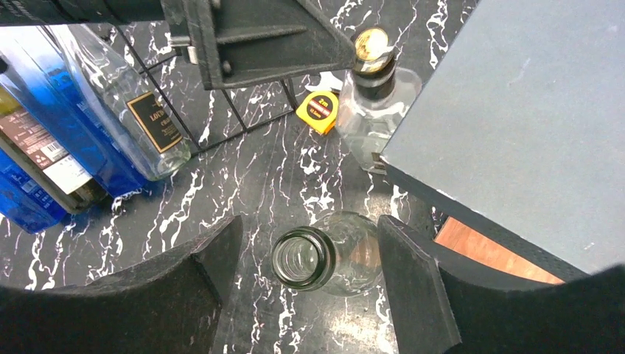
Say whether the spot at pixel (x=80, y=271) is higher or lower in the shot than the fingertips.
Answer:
lower
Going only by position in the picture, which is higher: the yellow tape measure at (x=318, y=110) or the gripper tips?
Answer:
the yellow tape measure at (x=318, y=110)
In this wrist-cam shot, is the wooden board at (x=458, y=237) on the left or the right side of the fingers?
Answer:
right
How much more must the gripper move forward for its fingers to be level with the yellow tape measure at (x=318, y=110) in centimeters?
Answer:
29.8
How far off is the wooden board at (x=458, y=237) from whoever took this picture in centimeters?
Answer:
39.8
